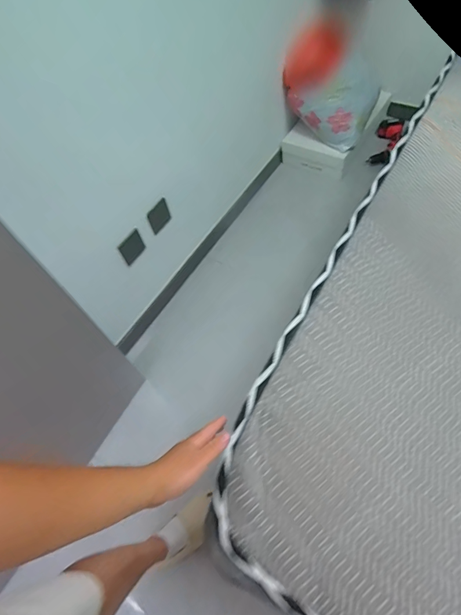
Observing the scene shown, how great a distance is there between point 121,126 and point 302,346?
50.3 cm

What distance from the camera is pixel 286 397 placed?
0.571m

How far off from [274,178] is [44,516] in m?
1.509

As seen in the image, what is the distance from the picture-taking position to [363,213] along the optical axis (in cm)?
69.3

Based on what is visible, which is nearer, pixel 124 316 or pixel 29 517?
pixel 29 517

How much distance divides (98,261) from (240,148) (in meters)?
0.571

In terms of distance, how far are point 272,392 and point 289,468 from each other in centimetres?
10.8

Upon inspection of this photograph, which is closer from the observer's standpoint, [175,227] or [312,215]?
[175,227]

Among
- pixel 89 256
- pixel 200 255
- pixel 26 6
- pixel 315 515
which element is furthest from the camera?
pixel 200 255

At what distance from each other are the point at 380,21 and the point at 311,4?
0.361 m

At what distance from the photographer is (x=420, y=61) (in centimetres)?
148.4

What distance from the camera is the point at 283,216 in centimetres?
154.5

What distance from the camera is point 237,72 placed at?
877 millimetres

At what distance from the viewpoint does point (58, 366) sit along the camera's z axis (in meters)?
0.841

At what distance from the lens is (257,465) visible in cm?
53.3

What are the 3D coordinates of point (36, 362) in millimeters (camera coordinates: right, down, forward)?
(-410, 116, 804)

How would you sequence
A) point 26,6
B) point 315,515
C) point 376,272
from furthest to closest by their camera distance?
point 376,272 → point 315,515 → point 26,6

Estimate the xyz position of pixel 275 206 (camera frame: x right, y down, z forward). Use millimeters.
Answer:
(186, -414, 1554)

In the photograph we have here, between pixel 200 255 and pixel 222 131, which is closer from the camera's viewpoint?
pixel 222 131

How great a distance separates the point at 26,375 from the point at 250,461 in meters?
0.539

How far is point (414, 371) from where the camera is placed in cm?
69.3

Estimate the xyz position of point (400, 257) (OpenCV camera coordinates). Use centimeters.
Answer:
(30.0, -8.8, 66.9)

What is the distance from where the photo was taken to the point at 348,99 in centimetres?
134.6
